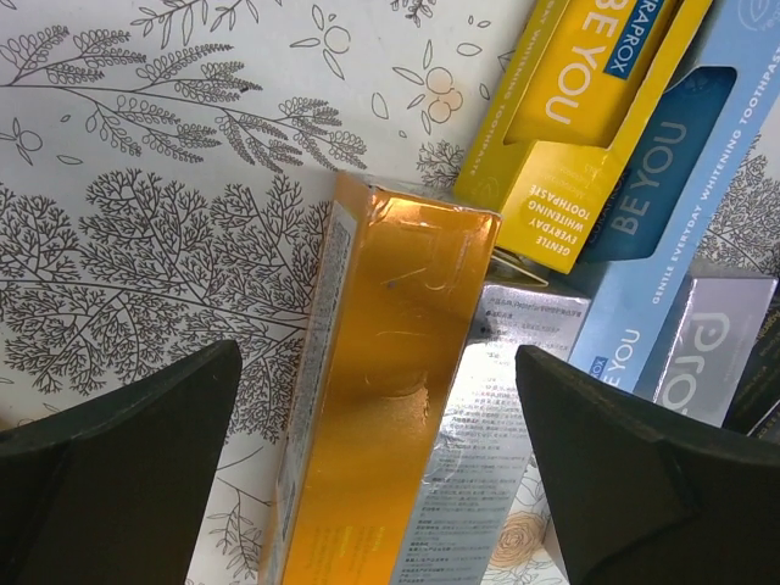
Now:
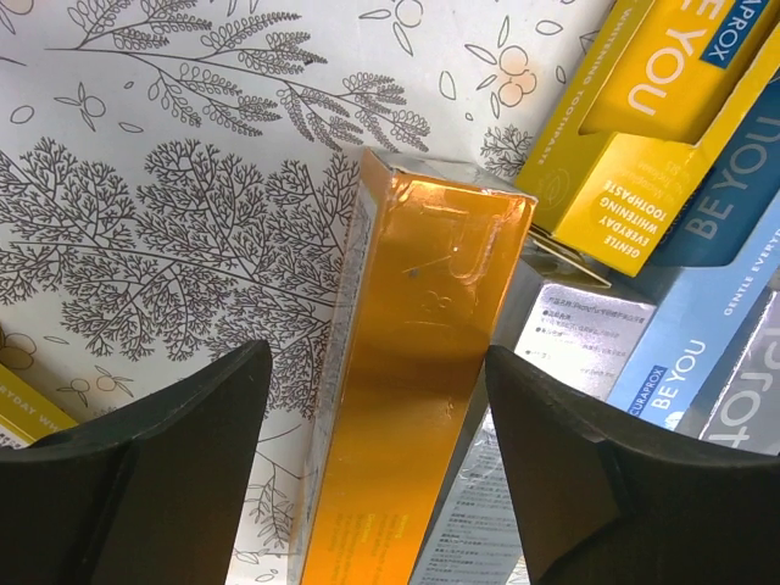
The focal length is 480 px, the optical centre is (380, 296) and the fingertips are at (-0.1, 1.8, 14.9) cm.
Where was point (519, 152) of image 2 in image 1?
[453, 165]
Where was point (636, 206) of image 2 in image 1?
[562, 207]
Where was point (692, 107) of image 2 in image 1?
[602, 115]
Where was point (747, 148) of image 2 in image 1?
[656, 150]
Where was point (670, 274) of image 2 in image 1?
[600, 269]
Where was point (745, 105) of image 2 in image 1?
[647, 111]
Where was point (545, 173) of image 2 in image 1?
[477, 182]
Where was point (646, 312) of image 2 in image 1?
[582, 306]
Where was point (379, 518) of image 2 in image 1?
[357, 531]
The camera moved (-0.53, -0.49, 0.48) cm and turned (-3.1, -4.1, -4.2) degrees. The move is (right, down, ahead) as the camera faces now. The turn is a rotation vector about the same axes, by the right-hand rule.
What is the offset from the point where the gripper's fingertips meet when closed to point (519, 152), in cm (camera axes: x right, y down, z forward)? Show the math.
Match in image 1: (453, 165)
Lens distortion: small
With the camera's turn undone = (453, 165) rotated by (3.1, 4.1, 4.2) degrees = (501, 142)
Parallax in x = 501 - 519 = -18 px
Pixels from centre = 501 - 380 = 121 px
Depth = (focal length * move right - pixels from centre * move ahead) / parallax = (480 * (-0.53) - 121 * 0.48) / (-18) = (-254.4 - 58.08) / (-18) = -312.48 / (-18) = 17.4 cm
Right of the camera = (x - centre x) * depth / focal length = (519 - 380) * 17.4 / 480 = 5.0 cm
Down from the camera = (y - centre y) * depth / focal length = (152 - 296) * 17.4 / 480 = -5.2 cm
Offset = (right, down, depth) - fingertips = (5.0, -5.2, 17.4) - (-0.1, 1.8, 14.9) = (5.1, -7.0, 2.5) cm
Is that point where the fingertips would close? no
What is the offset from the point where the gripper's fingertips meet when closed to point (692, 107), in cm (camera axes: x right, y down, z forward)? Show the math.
Match in image 1: (602, 115)
Lens distortion: small
With the camera's turn undone = (602, 115) rotated by (3.1, 4.1, 4.2) degrees = (665, 96)
Parallax in x = 665 - 692 = -27 px
Pixels from centre = 665 - 380 = 285 px
Depth = (focal length * move right - pixels from centre * move ahead) / parallax = (480 * (-0.53) - 285 * 0.48) / (-27) = (-254.4 - 136.8) / (-27) = -391.2 / (-27) = 14.5 cm
Right of the camera ~ 9.6 cm
Down from the camera ~ -5.8 cm
Offset = (right, down, depth) - fingertips = (9.6, -5.8, 14.5) - (-0.1, 1.8, 14.9) = (9.7, -7.6, -0.4) cm
Is that point where the fingertips would close? no
